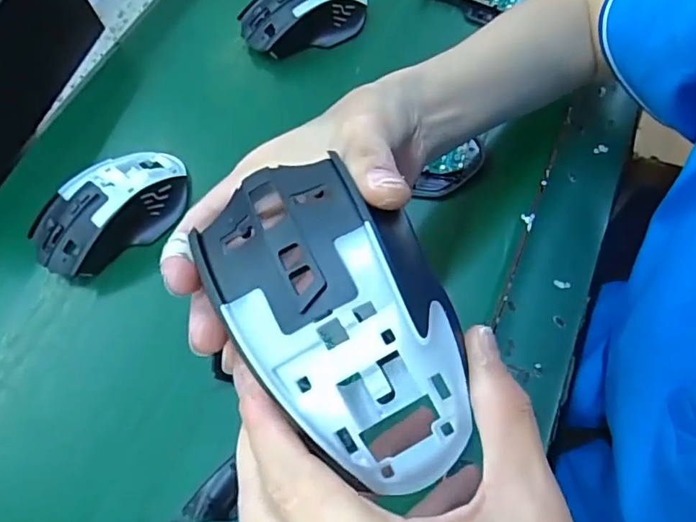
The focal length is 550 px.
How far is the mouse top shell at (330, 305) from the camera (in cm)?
17.9
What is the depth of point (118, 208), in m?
0.380
